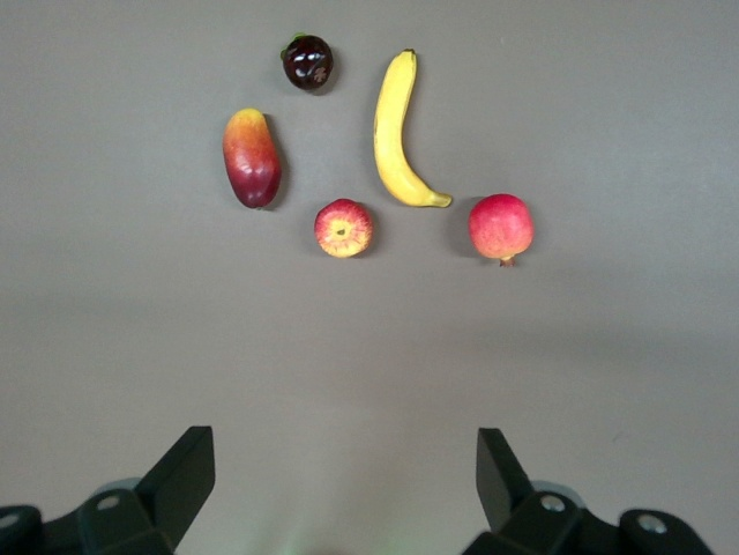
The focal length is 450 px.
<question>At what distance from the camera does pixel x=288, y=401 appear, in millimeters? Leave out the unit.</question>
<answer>652</answer>
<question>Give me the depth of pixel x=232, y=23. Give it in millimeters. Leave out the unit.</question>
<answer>565</answer>
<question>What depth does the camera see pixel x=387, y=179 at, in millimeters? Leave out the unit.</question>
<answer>546</answer>
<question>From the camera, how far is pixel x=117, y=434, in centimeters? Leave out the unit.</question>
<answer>69</answer>
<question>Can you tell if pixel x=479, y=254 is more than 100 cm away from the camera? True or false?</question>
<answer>false</answer>
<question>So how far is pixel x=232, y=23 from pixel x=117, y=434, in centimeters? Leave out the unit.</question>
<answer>62</answer>
